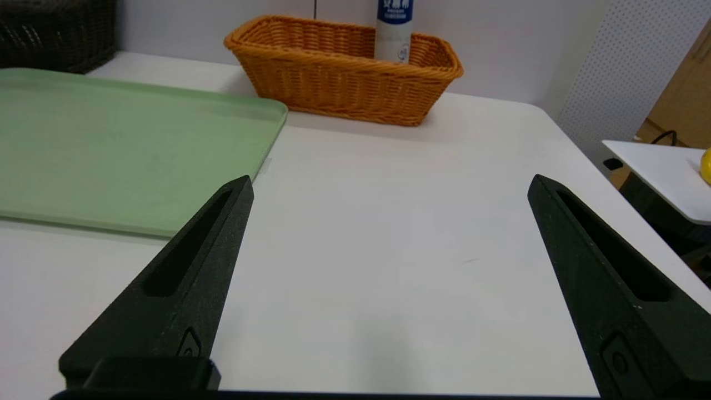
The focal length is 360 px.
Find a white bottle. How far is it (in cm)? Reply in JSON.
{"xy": [393, 25], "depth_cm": 47.3}
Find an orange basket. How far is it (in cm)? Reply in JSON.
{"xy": [312, 68], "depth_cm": 42.6}
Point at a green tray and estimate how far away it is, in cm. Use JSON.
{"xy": [122, 150], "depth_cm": 36.2}
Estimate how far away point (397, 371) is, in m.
0.21
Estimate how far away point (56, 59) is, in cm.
47.4
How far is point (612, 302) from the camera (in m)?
0.08
